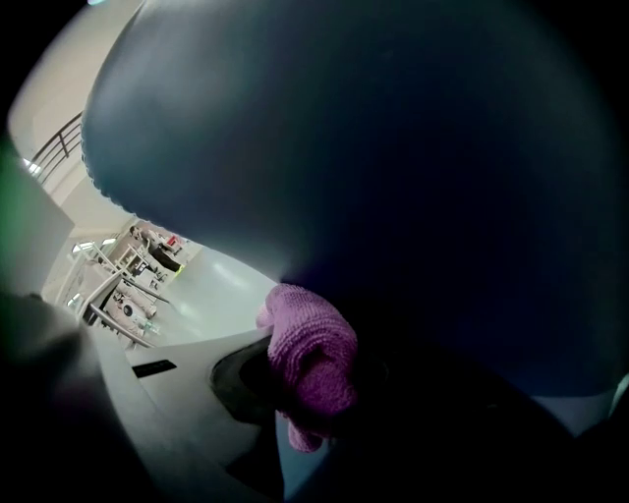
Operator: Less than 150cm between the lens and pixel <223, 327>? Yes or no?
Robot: Yes.
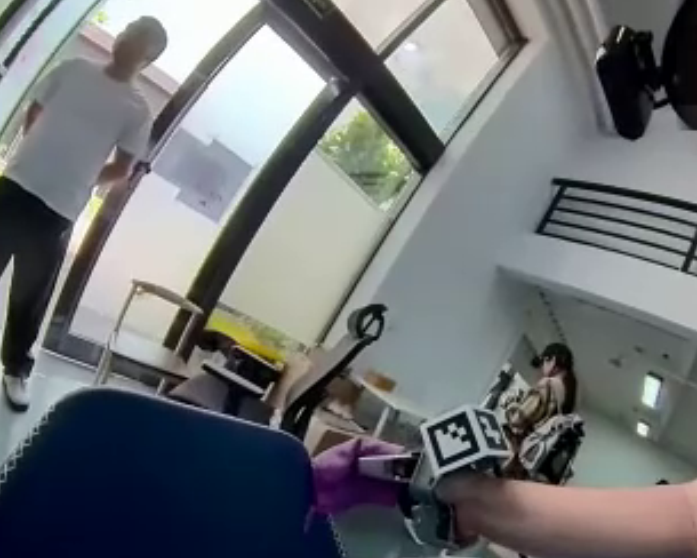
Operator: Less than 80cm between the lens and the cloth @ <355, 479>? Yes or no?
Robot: Yes.
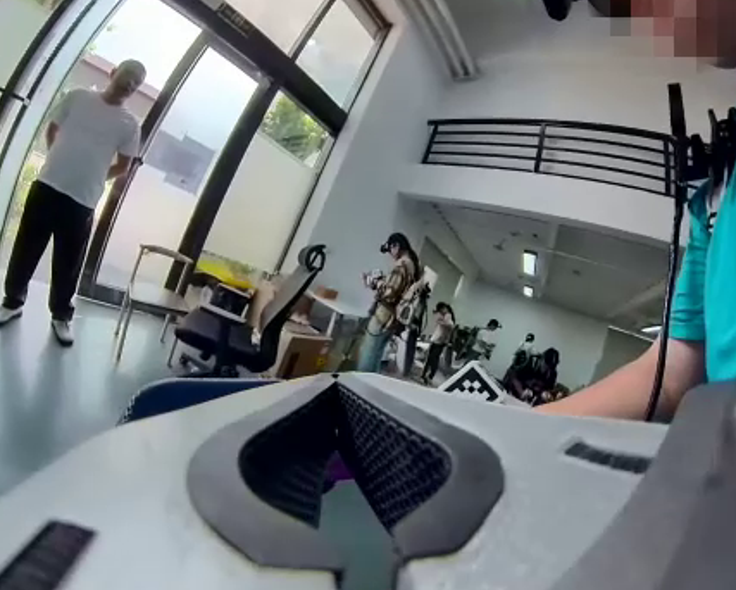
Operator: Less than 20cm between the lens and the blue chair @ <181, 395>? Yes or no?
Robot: No.
